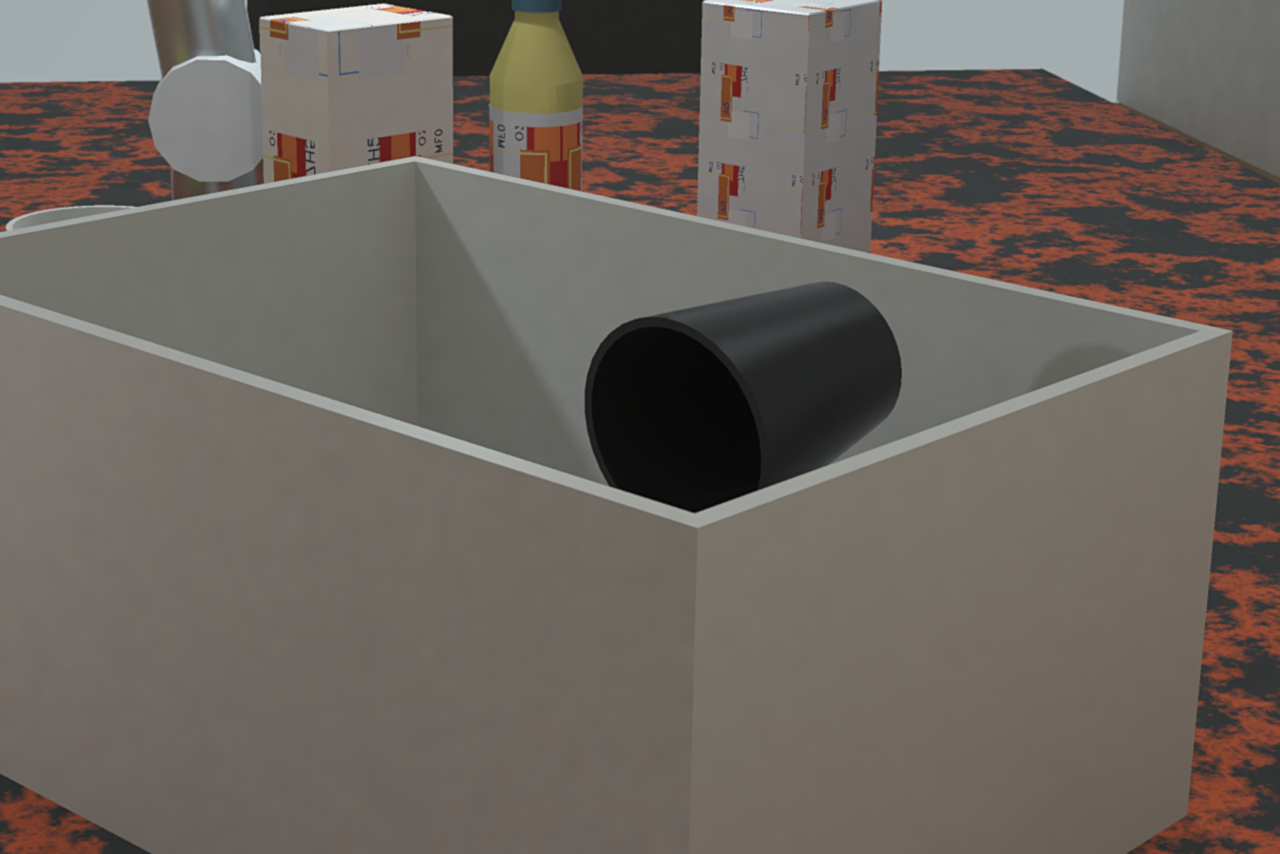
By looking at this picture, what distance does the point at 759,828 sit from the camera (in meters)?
0.651

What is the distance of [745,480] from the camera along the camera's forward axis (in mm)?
780

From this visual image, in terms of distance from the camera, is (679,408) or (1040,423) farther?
(679,408)

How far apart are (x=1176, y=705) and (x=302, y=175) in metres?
0.743

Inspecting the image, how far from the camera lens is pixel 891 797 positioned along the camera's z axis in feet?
2.284

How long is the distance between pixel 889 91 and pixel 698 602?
1.634 meters

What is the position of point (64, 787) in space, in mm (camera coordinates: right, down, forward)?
(-192, 120, 826)

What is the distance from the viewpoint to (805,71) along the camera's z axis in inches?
51.89

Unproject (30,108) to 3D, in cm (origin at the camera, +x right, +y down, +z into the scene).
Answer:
(-50.2, -26.2, 204.0)

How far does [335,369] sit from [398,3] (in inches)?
66.38

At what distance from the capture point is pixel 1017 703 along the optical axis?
737 mm

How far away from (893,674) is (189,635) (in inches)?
8.71

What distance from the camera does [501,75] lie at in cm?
148.6

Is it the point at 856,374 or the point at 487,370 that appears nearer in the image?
the point at 856,374

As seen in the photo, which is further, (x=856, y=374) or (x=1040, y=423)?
(x=856, y=374)

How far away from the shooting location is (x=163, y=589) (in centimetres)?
76.3

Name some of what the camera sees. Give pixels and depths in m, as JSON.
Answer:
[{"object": "box", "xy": [790, 117], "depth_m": 1.331}]

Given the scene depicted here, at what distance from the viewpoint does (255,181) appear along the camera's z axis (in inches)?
58.41
